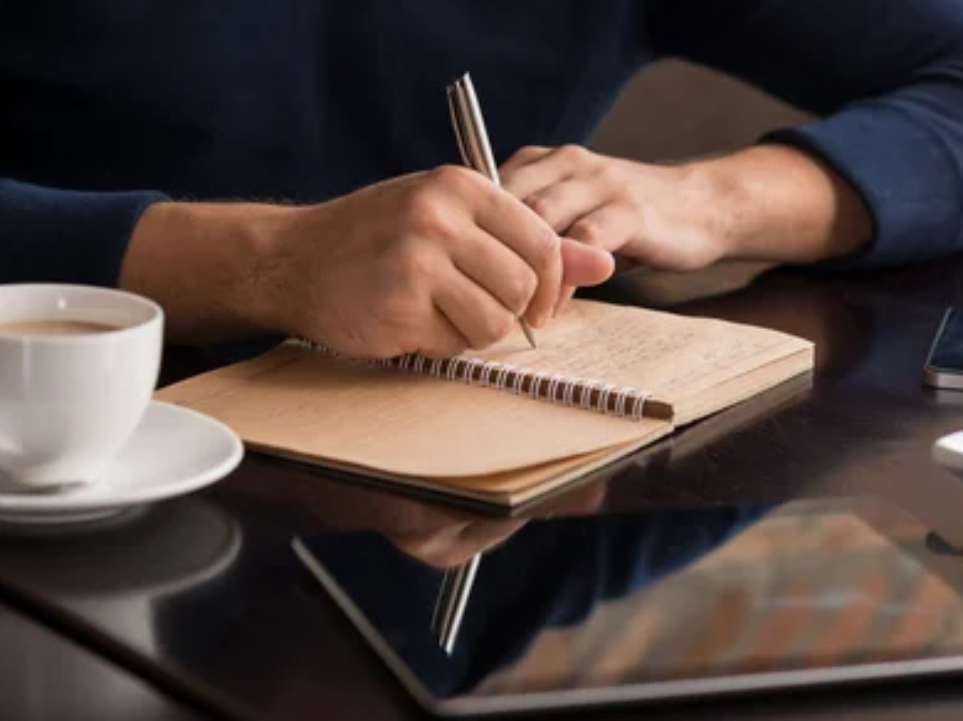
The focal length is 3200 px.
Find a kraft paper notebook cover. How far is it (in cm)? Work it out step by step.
Position in the image: (500, 401)
Opposite edges: (159, 396), (811, 366)
Apparent span = sqrt((811 - 159)^2 + (396 - 366)^2) = 653 px
Real span: about 25.0 cm
Distance = focal length * real span / apparent span = 3200 * 25.0 / 653 = 122.5 cm
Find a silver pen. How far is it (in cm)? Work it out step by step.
Position in the image: (475, 146)
Opposite edges: (458, 80), (537, 349)
Apparent span = sqrt((537 - 458)^2 + (349 - 80)^2) = 280 px
Real span: about 11.7 cm
Distance = focal length * real span / apparent span = 3200 * 11.7 / 280 = 133.7 cm
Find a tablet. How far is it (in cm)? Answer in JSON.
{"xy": [680, 606], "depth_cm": 102.4}
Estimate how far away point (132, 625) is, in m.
1.03
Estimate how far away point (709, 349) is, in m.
1.29
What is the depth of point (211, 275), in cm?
131.1
